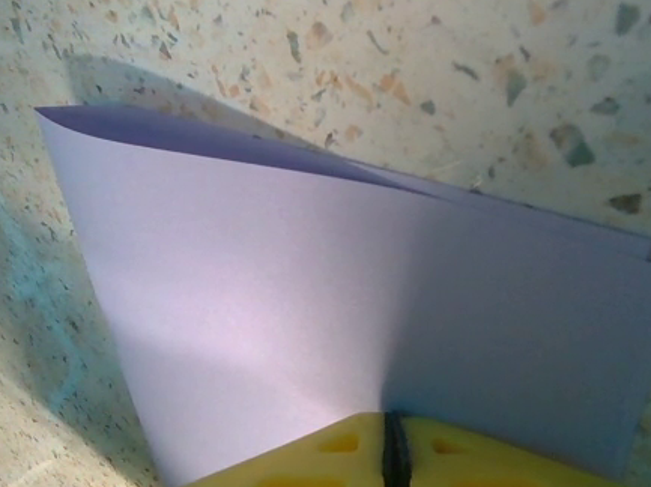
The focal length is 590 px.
Measured against the claw, the paper seen at <289, 289> lies left.
The fingertips would draw even with the paper seen at <289, 289> after a forward move of 0.7 cm.
In image space, the end effector points at the paper seen at <289, 289> after moving up.
